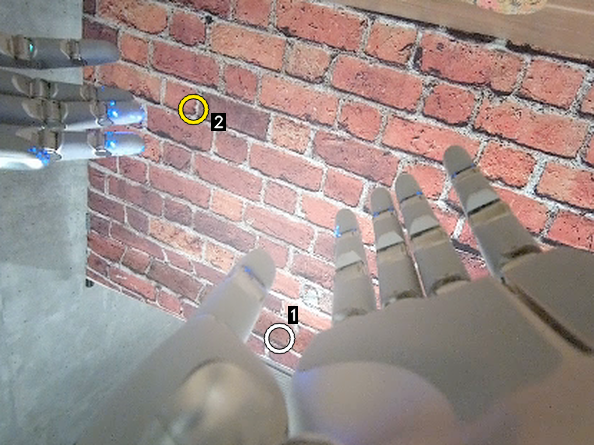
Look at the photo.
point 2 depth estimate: 803 mm
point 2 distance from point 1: 569 mm
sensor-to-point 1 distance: 870 mm
